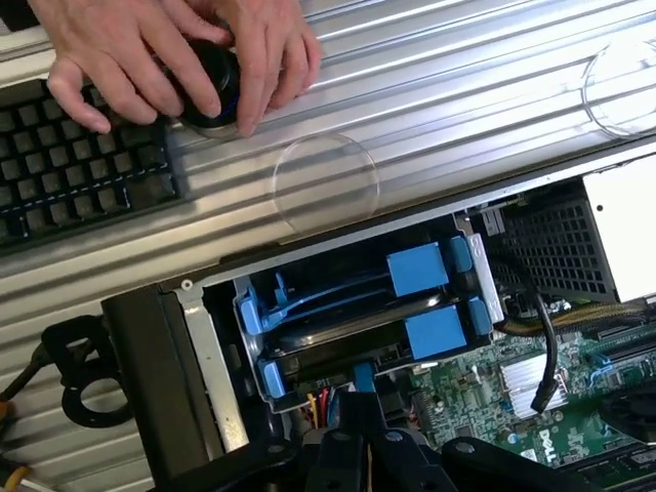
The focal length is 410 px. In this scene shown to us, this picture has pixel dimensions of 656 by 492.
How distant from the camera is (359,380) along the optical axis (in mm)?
189

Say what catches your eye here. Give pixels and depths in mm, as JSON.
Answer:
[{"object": "black knob", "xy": [218, 70], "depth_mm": 308}, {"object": "disk", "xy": [354, 323], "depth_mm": 205}, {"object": "keyboard", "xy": [82, 154], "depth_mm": 319}]

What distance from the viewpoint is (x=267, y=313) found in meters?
0.220

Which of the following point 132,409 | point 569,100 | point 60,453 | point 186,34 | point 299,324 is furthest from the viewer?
point 569,100

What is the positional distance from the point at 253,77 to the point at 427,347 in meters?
0.228

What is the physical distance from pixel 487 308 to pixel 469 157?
0.695 ft

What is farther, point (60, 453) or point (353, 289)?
point (60, 453)

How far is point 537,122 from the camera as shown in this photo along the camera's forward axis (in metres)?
0.370

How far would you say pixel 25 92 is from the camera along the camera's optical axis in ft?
1.049

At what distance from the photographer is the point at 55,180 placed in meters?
0.318

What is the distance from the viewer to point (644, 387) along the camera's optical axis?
0.336 metres

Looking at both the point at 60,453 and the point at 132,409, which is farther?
the point at 60,453

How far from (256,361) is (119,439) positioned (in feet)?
0.771

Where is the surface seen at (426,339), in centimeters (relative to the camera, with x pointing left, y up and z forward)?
(-4.9, -4.3, 19.6)

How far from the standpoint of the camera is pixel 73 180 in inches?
12.53

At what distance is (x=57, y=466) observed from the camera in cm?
34.3

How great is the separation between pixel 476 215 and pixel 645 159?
3.17 inches

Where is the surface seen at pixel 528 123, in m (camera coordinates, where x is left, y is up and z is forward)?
(-0.186, 0.118, 0.369)
